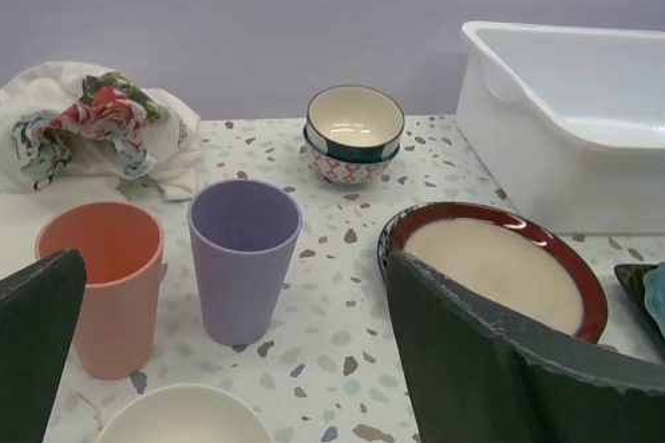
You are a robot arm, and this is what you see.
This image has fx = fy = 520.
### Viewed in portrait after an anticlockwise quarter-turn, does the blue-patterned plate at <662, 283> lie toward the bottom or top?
top

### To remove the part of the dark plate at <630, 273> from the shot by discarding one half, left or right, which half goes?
right

